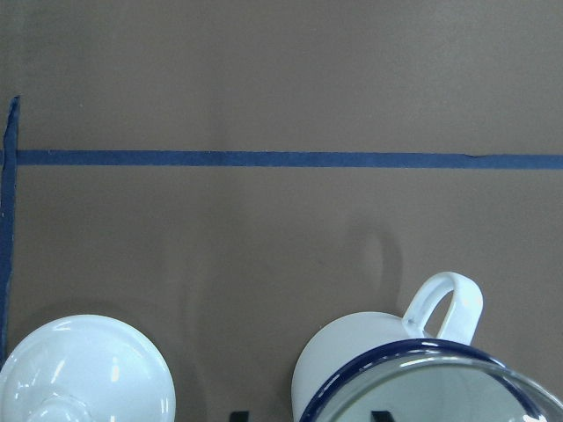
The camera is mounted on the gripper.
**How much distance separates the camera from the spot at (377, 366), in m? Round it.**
0.17 meters

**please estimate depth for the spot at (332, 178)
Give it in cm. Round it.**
26 centimeters

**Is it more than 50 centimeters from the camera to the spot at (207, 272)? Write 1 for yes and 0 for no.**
0

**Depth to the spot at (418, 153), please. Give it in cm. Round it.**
26 centimeters

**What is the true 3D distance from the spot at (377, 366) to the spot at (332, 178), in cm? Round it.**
13 centimeters

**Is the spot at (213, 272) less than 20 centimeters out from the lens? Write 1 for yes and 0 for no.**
0

